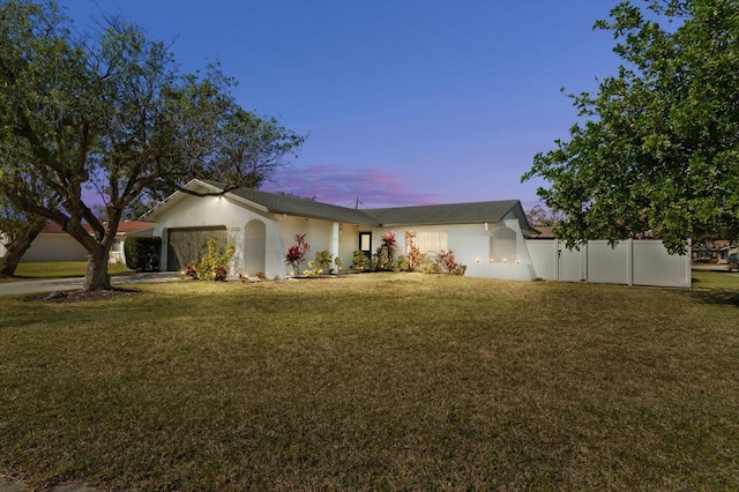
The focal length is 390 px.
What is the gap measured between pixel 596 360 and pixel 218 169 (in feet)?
44.4

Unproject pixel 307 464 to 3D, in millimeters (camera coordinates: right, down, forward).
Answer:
(-420, 1489, 2643)

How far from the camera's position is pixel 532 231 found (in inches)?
979

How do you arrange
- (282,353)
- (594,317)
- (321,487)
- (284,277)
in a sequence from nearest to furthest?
(321,487) < (282,353) < (594,317) < (284,277)

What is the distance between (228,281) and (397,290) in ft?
23.6

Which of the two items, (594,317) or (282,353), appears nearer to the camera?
(282,353)

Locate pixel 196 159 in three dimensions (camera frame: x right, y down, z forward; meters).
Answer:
(-5.78, -2.88, 13.02)

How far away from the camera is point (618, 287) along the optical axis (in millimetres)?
14992

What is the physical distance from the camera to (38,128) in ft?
32.6

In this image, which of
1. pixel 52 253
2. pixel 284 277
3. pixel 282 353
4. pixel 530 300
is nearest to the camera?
pixel 282 353

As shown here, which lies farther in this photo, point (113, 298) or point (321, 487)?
point (113, 298)

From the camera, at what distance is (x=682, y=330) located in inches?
287

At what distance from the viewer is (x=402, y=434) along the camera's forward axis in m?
3.07

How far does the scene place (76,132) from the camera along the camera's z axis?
34.7 ft

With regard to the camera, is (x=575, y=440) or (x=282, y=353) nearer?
(x=575, y=440)

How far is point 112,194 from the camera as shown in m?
12.4

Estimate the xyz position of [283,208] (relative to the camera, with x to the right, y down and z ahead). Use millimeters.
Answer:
(-3754, -1638, 16953)

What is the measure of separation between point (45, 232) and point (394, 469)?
134 ft

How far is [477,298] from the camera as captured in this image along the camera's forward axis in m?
11.2

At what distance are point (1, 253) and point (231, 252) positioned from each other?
28.8 metres

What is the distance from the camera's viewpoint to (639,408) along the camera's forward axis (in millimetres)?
3658

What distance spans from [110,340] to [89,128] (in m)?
7.43

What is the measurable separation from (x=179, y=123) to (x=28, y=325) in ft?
21.7
